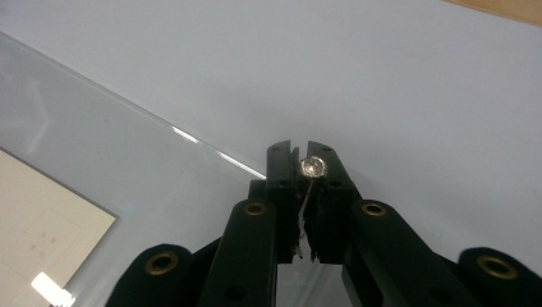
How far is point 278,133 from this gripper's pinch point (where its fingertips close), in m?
0.041

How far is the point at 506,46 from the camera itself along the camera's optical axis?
173 millimetres

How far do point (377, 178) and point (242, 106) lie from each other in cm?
8.2

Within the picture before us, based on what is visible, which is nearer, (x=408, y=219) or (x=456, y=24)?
(x=408, y=219)

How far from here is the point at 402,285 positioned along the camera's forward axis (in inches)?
1.91

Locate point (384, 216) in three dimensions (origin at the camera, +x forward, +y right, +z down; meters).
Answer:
(0.070, 0.029, 0.016)

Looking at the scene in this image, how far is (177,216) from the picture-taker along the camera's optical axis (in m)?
0.130

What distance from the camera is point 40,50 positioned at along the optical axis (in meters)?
0.189

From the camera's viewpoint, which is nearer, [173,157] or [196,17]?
[173,157]

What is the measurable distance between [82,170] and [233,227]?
11.7 centimetres

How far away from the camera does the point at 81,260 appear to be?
12.2 cm

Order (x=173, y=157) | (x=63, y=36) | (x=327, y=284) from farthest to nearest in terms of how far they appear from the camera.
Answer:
(x=63, y=36)
(x=173, y=157)
(x=327, y=284)

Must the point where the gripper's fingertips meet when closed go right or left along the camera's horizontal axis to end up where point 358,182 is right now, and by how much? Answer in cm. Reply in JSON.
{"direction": "right", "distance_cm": 3.4}

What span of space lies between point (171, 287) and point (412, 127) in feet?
0.460

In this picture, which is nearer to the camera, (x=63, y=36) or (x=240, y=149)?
(x=240, y=149)

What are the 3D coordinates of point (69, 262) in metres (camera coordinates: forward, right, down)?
(0.121, -0.089, 0.048)

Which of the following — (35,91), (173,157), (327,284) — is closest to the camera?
(327,284)

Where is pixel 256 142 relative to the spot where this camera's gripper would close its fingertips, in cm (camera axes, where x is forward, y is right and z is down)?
(3.5, -1.6, -1.2)

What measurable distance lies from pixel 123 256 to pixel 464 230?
15.1cm

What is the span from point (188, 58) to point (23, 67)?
0.109 meters

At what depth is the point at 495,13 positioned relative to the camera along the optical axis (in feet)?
0.707

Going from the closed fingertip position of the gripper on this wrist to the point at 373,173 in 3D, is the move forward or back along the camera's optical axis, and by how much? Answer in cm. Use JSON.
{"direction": "forward", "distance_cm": 2.4}

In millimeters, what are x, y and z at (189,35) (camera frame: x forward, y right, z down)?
(190, -55, -81)

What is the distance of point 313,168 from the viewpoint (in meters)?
0.087

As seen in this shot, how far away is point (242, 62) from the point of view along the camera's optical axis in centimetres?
17.6

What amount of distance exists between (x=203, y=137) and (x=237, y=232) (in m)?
0.094

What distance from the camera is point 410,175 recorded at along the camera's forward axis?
135 mm
